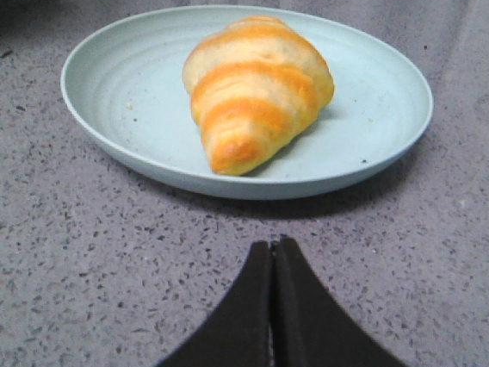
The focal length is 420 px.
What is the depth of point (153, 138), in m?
0.222
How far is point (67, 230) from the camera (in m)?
0.171
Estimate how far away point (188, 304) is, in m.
0.151
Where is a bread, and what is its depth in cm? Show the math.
Position in the image: (259, 84)
Endpoints: (196, 123), (317, 51)
Apparent size = sqrt((317 - 196)^2 + (123 - 51)^2) = 141 px
Actual size: about 7.5 cm
Depth = focal length * actual size / apparent size = 420 * 7.5 / 141 = 22.3 cm
